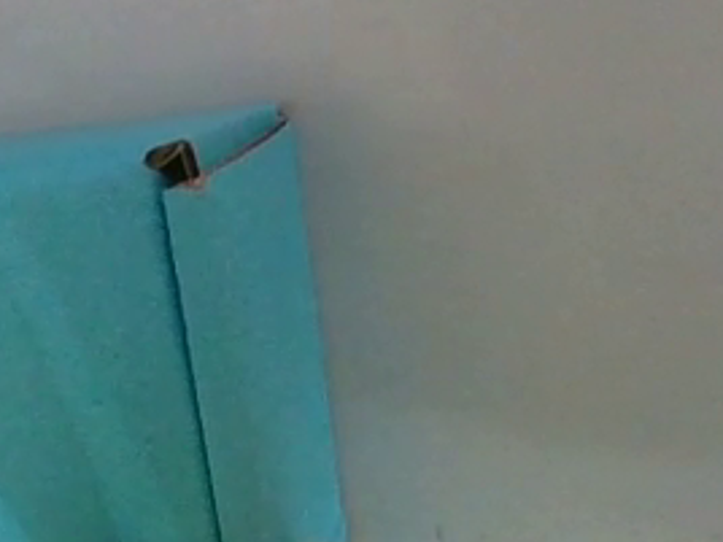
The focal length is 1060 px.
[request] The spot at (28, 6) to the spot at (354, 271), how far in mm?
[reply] 43 millimetres
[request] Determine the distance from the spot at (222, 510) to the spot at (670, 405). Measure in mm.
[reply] 43 millimetres
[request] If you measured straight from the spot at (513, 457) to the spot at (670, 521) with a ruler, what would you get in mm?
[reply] 16 millimetres
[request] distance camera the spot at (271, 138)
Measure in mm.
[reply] 98 millimetres
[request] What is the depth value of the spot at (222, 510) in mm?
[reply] 94 millimetres
